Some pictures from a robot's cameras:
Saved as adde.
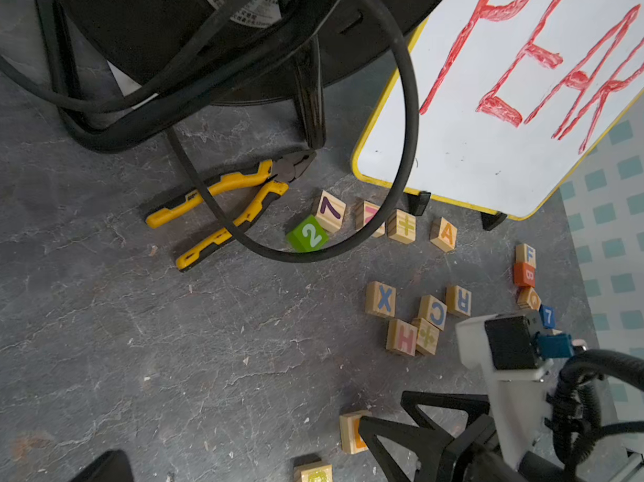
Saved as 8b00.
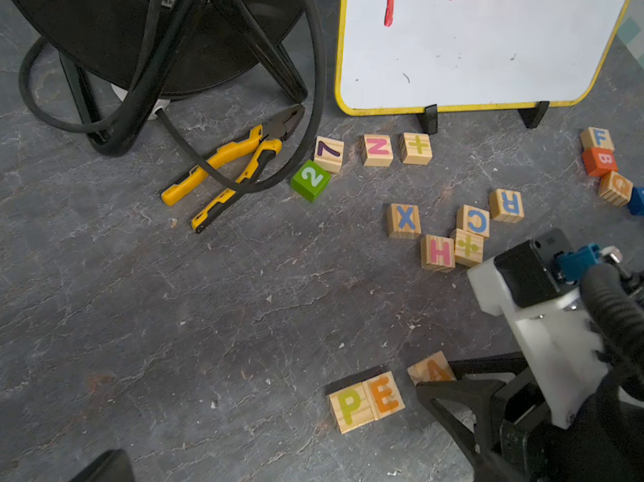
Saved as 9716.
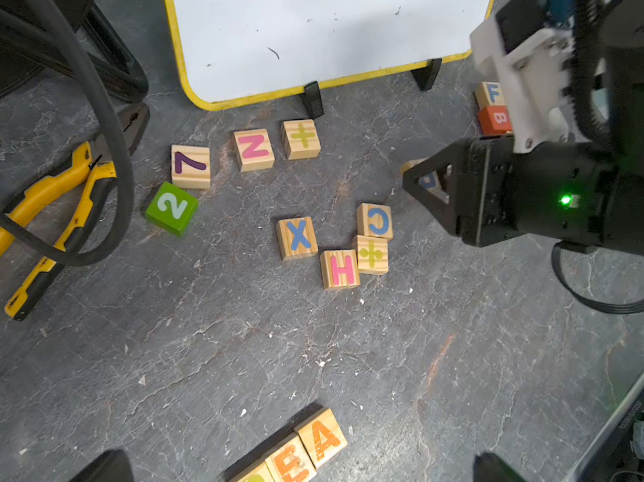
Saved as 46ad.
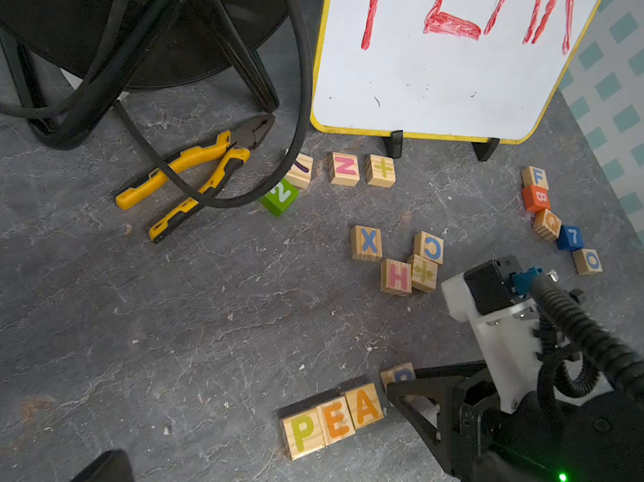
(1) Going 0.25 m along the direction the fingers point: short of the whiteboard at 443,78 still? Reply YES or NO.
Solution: YES
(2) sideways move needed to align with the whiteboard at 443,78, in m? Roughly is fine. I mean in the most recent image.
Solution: Estimate: 0.16 m right.
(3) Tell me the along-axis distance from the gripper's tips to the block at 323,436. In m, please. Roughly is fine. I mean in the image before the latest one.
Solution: It's 0.12 m.
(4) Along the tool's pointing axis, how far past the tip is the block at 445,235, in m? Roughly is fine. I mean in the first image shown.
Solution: 0.35 m in the pointing direction.
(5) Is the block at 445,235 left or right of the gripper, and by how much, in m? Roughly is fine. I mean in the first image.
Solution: About 0.18 m right, I think.
